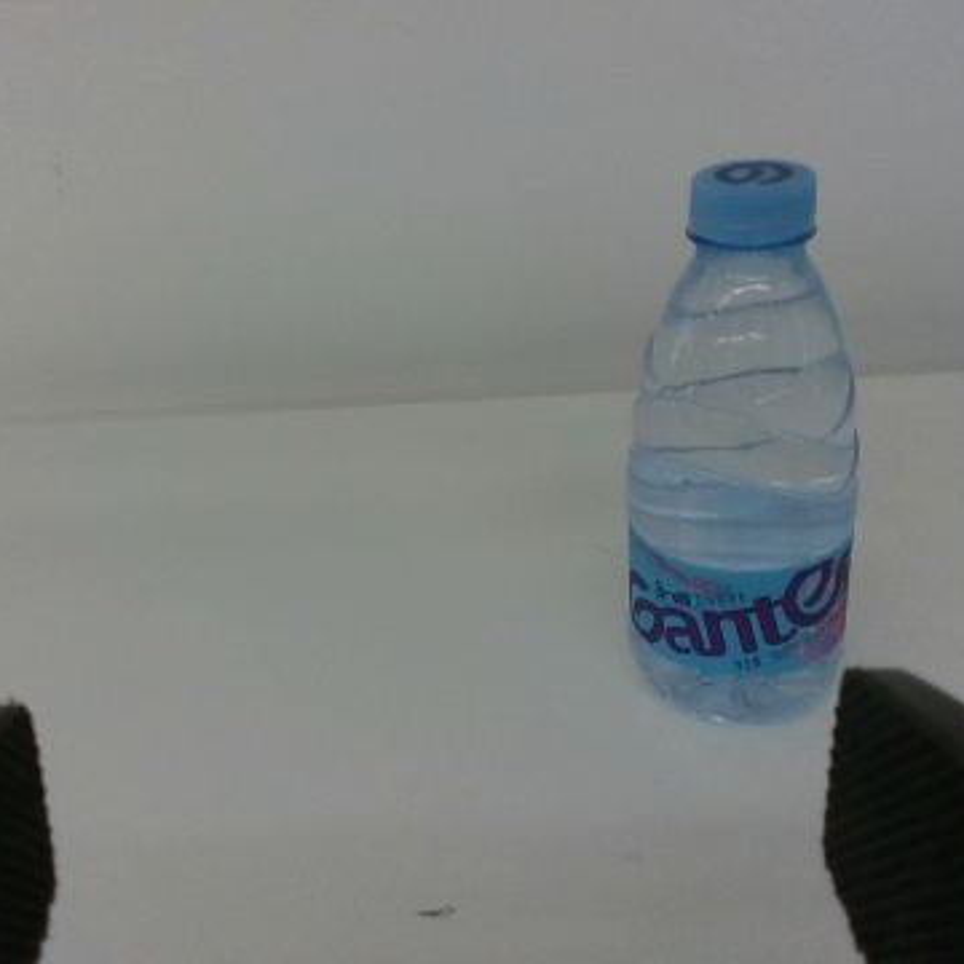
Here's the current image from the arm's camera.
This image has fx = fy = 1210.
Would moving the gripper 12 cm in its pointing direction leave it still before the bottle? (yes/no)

yes

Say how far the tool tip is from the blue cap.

23.0 cm

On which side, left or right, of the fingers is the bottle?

right

